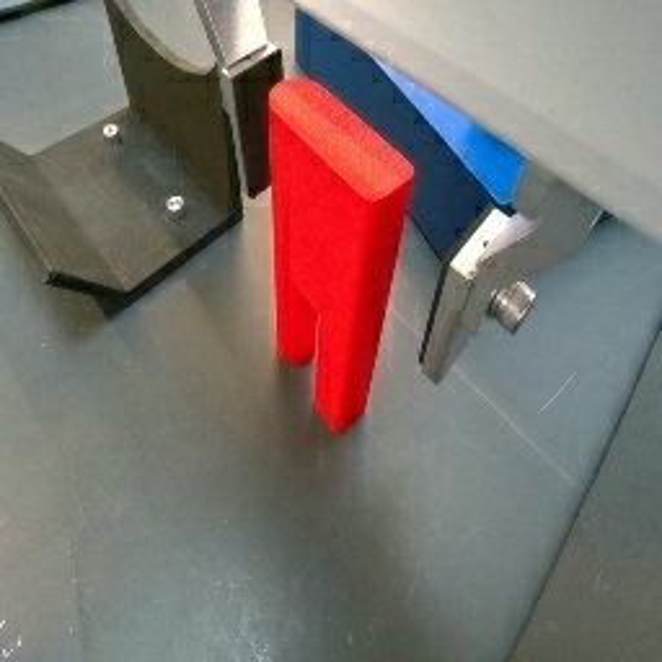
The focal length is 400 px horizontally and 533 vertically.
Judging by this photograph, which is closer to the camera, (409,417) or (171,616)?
(171,616)

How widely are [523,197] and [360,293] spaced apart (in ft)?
0.166

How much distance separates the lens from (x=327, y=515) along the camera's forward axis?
16.8cm

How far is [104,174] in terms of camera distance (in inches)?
9.81

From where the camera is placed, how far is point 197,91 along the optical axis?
21.0cm

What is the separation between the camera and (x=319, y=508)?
16.9cm

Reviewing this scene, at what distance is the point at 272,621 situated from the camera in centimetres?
14.8

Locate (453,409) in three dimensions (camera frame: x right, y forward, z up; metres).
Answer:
(0.063, 0.195, -0.029)

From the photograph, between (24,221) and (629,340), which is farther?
(629,340)

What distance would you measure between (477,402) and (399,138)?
5.07 inches

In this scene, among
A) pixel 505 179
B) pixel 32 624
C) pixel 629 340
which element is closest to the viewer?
pixel 32 624

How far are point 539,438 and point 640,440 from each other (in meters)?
0.039

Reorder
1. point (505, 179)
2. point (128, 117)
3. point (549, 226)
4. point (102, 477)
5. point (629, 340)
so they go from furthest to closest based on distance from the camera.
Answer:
1. point (128, 117)
2. point (629, 340)
3. point (505, 179)
4. point (102, 477)
5. point (549, 226)

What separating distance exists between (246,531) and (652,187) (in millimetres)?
152

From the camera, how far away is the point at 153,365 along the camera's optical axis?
19.6cm

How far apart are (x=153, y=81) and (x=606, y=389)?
0.285 metres

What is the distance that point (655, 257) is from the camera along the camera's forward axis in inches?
10.03

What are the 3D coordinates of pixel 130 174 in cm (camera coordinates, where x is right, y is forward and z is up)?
(-12.0, 25.1, 7.4)

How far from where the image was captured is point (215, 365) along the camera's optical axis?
19.8cm

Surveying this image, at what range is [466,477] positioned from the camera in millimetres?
179

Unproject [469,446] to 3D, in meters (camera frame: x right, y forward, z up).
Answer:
(0.068, 0.186, -0.040)

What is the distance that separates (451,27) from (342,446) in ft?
0.455

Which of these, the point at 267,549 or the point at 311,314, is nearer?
the point at 267,549
